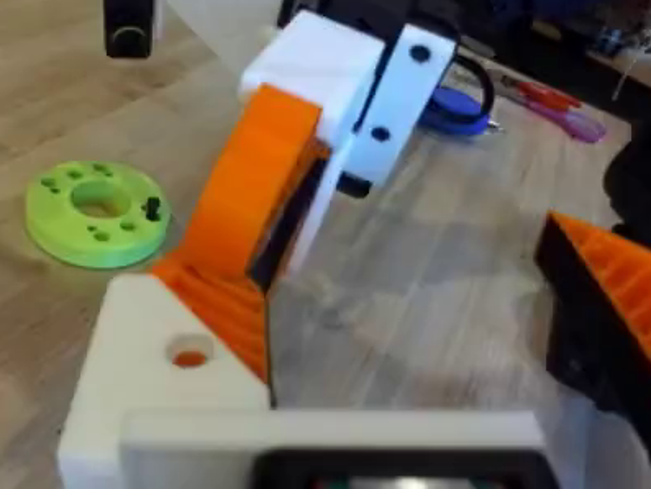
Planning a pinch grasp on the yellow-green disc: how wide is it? ~8.7 centimetres
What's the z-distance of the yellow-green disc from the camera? ~40.5 centimetres
